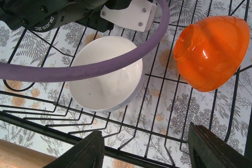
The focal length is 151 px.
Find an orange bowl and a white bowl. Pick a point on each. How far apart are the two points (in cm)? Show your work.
Orange bowl: pixel (210, 52), depth ≈ 18.8 cm
White bowl: pixel (106, 89), depth ≈ 27.1 cm
Gap in the image plane ≈ 15.7 cm
Depth gap = 27.1 - 18.8 = 8.3 cm
Straight-line distance = √(gap in the image plane² + depth gap²) = √(15.7² + 8.3²) = 17.8 cm
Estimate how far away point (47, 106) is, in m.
0.30
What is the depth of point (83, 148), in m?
0.07
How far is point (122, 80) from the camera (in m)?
0.27
